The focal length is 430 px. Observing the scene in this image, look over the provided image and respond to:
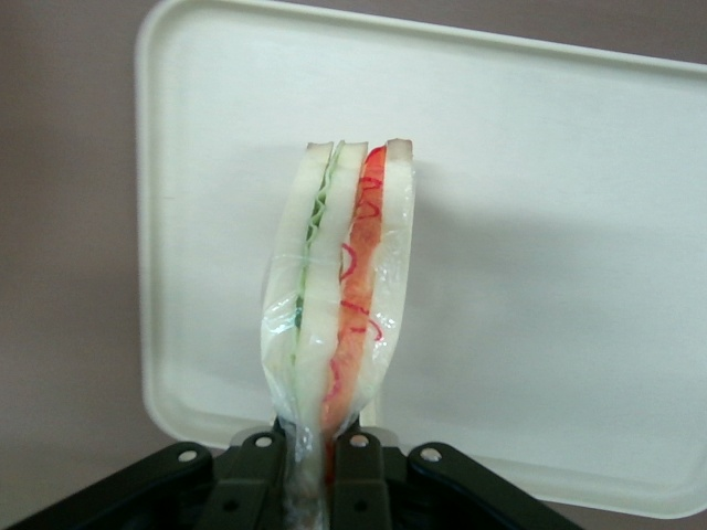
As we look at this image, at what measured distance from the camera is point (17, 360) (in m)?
0.29

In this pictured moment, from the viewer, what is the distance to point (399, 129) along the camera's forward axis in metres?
0.22

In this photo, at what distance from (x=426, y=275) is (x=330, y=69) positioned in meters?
0.12

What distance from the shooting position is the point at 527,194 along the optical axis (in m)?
0.23

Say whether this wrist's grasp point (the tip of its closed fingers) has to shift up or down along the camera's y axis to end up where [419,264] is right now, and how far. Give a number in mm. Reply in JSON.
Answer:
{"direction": "up", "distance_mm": 56}

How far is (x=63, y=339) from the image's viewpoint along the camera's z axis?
281 mm

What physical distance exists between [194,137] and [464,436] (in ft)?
0.81

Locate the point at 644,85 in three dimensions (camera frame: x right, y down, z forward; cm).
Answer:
(14.1, -9.1, 20.8)

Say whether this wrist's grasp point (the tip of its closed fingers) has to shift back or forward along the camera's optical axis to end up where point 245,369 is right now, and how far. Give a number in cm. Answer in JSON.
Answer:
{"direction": "forward", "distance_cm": 11.2}

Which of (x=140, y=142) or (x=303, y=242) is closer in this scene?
(x=303, y=242)

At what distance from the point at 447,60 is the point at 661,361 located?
8.41 inches

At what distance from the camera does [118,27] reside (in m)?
0.22

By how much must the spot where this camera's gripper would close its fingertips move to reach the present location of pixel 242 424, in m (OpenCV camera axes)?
(-0.065, 0.052, 0.126)

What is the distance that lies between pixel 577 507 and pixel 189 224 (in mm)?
317

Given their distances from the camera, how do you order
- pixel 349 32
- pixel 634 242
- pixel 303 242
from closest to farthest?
pixel 303 242 < pixel 349 32 < pixel 634 242

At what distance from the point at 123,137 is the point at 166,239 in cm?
6.0

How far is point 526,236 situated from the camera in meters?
0.24

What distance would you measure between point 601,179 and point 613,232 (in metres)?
0.03

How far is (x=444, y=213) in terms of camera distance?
0.772 ft

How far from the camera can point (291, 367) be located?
0.433 ft

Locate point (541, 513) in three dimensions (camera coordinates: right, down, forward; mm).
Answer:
(39, 51, 89)

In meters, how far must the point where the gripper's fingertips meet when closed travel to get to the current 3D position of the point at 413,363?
0.11

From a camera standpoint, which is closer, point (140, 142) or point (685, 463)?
point (140, 142)

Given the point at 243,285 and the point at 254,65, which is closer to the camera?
the point at 254,65

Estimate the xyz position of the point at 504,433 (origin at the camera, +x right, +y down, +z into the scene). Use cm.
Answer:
(9.6, 10.6, 27.8)

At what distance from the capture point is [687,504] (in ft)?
0.93

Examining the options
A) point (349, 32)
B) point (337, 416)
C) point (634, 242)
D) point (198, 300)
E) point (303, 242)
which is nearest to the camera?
point (337, 416)
